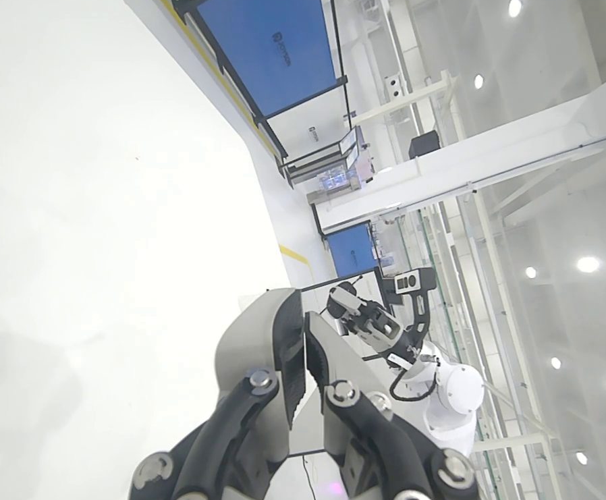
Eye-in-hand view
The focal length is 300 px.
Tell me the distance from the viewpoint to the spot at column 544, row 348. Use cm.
365.7cm.
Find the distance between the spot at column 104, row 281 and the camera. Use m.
0.220m.
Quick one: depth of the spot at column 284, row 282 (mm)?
662mm.
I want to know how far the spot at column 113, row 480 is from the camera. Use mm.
170mm.
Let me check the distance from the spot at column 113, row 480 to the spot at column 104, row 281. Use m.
0.135m.
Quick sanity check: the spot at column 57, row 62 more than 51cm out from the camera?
No.
